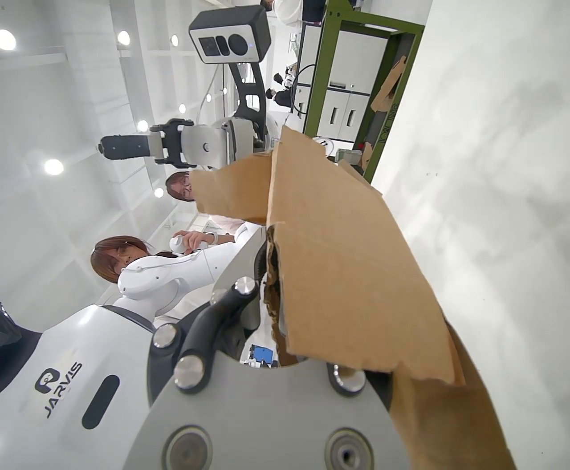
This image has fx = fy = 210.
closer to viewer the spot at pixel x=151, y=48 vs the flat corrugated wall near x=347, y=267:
The flat corrugated wall near x=347, y=267
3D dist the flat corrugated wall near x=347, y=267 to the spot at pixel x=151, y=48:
5.8 meters
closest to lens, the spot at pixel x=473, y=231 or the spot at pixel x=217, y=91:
The spot at pixel x=473, y=231
